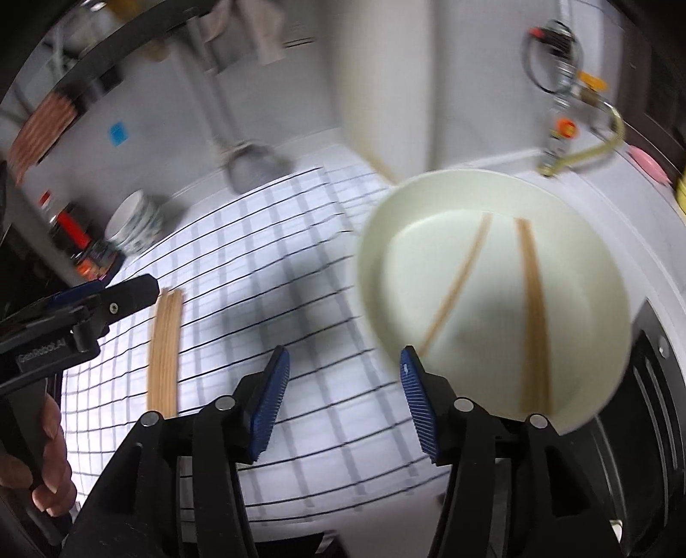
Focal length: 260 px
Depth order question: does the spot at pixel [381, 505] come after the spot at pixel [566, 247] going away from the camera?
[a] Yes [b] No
[b]
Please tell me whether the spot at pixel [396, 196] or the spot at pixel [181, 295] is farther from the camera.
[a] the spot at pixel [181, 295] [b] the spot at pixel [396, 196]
[a]
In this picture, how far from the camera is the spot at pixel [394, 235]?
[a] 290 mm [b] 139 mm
[a]
